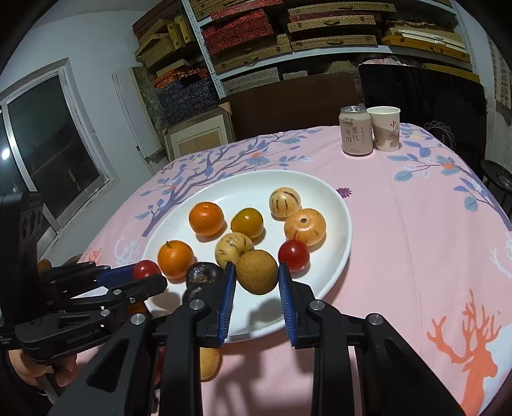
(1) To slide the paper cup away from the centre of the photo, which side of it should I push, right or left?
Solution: left
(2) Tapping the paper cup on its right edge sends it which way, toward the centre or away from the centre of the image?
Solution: toward the centre
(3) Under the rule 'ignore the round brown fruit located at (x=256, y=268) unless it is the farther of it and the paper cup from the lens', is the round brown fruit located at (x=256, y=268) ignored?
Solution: yes
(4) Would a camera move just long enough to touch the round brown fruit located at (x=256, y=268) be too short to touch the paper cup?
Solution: yes
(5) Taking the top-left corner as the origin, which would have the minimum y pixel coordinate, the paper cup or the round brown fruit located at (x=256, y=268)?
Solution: the paper cup
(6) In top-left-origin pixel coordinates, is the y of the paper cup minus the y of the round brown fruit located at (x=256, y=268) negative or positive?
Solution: negative
